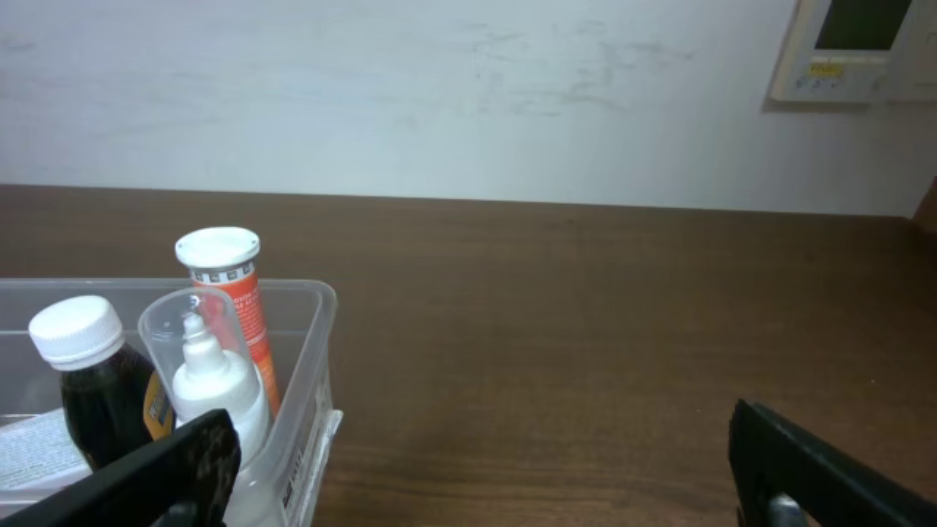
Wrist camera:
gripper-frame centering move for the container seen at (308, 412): 7 cm left, 8 cm down
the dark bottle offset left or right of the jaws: 16 cm left
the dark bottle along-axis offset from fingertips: 10 cm
